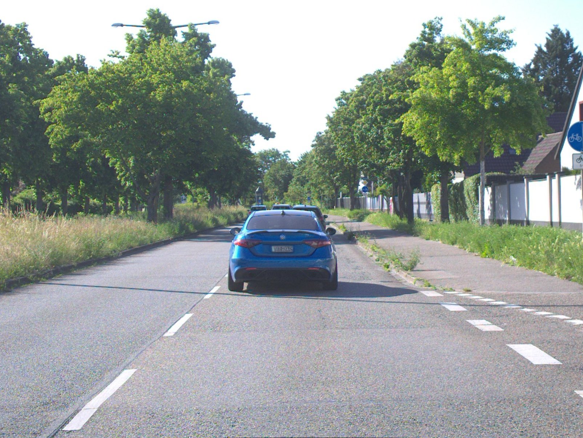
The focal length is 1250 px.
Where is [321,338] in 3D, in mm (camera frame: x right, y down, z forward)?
(325, 1294, 13599)

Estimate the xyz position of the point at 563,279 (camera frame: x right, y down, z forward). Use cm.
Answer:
(484, 107, 2218)

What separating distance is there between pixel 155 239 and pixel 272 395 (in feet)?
113

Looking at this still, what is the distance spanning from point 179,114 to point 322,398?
51.8 metres

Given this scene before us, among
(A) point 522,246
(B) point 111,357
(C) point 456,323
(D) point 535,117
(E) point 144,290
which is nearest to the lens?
(B) point 111,357

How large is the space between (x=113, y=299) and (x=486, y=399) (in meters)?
11.8

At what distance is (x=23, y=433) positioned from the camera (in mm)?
8186

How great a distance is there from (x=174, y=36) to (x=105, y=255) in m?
37.8

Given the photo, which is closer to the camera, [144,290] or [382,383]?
[382,383]

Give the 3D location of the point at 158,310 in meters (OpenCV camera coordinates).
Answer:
(-1.90, 1.30, 17.85)

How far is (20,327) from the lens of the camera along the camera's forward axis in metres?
15.5

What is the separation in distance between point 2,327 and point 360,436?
859 cm

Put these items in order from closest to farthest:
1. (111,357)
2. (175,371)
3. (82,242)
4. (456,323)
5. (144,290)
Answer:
(175,371), (111,357), (456,323), (144,290), (82,242)

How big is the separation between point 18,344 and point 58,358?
4.21ft

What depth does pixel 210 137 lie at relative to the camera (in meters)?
60.0

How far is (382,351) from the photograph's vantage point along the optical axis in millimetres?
12167

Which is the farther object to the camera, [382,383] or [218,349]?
[218,349]

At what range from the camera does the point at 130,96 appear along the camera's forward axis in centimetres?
5825

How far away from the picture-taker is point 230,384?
1028cm

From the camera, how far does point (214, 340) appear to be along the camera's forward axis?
1370cm

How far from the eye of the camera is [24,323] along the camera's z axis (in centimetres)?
1601

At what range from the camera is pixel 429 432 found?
8005mm
